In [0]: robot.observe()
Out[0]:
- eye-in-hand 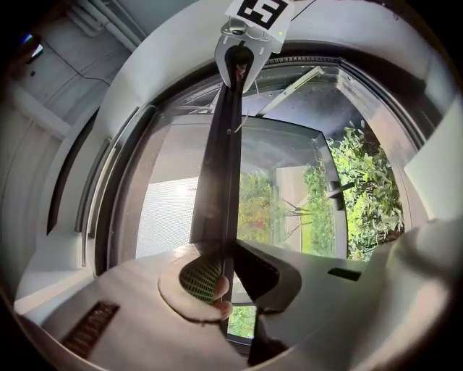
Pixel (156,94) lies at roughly 359 millimeters from the camera.
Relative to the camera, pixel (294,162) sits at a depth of 423 millimeters.
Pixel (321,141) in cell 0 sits 428 millimeters from the camera.
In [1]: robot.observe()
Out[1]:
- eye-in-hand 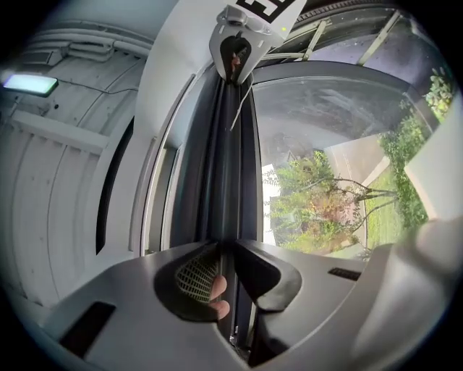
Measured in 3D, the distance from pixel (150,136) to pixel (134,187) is 379 millimeters.
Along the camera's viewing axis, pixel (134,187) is 554 millimeters out.
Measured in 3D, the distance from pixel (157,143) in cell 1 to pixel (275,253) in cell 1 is 278 millimeters.
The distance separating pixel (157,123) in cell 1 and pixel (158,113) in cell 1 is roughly 88 millimeters.
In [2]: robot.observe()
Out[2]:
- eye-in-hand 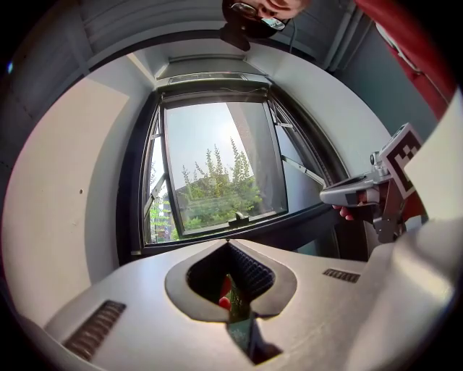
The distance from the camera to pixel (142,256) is 192 millimeters.
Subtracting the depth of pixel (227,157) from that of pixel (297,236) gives -363 millimeters.
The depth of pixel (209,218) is 612 millimeters.
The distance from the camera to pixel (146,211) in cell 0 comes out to 322 millimeters.
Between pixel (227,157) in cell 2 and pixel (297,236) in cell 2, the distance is 518 millimeters.
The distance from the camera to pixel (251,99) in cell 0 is 372 millimeters.
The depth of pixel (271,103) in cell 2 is 586 millimeters.
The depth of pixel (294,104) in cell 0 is 399 millimeters.
